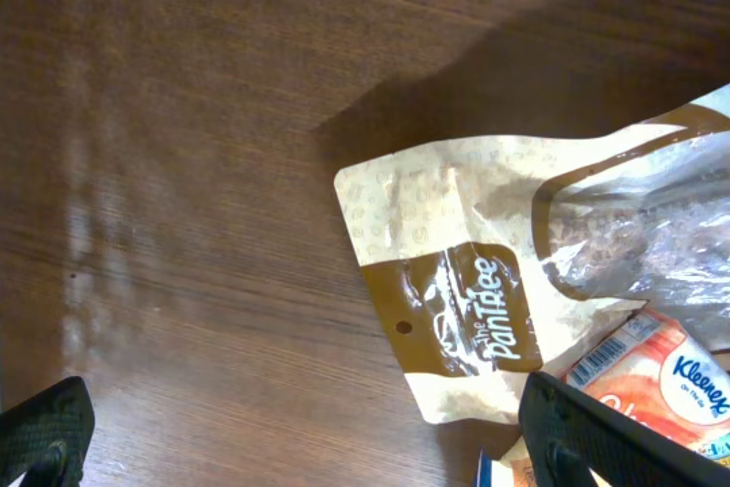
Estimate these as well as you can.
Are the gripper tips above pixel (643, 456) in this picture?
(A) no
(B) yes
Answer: B
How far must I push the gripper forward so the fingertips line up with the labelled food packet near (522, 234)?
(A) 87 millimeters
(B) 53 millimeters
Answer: A
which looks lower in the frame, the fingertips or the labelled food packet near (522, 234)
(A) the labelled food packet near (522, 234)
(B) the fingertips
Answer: B
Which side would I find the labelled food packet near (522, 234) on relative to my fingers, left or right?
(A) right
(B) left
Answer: A
